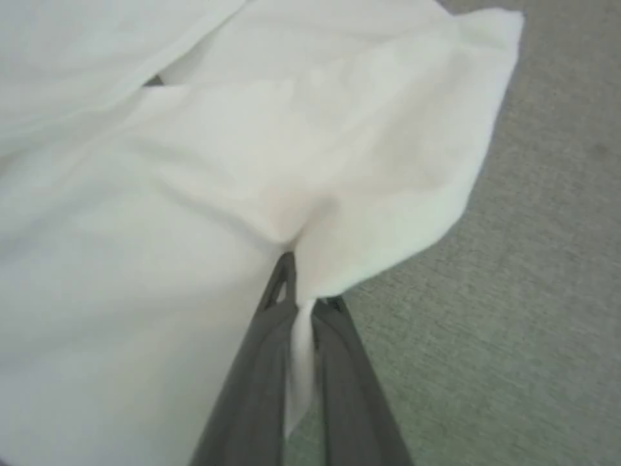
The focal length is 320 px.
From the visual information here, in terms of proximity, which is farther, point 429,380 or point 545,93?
point 545,93

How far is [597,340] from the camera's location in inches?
3.97

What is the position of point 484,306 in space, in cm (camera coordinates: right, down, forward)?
(5.3, 2.2, 10.0)

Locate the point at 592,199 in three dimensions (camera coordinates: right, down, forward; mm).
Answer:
(94, -11, 110)

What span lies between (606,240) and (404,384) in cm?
8.2

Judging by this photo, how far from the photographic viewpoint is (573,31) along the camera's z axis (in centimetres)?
12.5

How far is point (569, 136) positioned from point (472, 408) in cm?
9.7

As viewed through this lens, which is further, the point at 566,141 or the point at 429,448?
the point at 566,141

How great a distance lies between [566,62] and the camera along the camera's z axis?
4.76 inches

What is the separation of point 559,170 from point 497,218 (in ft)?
0.097

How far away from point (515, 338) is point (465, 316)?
0.054 ft

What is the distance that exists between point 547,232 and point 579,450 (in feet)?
0.214

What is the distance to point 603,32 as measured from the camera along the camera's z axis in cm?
12.7

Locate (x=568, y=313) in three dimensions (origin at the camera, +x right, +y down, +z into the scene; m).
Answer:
(0.080, 0.025, 0.102)

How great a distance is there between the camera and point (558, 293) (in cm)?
10.3

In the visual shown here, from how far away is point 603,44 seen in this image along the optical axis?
0.125 meters

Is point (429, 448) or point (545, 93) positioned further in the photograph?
point (545, 93)

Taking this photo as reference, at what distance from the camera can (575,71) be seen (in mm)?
120

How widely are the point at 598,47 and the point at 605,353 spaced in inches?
4.49

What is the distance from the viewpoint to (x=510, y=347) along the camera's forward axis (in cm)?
9.8

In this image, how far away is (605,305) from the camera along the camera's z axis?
10.3cm
